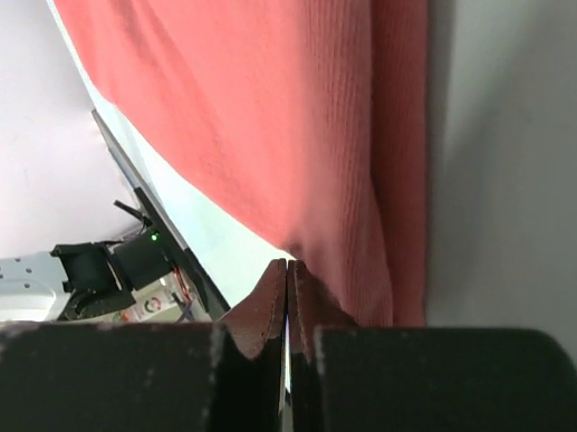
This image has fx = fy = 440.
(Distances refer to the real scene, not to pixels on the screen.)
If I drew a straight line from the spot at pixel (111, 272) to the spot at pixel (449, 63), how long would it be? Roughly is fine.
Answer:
510 mm
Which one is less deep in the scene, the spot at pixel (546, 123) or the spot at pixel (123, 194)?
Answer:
The spot at pixel (546, 123)
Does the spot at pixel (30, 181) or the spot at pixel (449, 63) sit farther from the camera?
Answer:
The spot at pixel (30, 181)
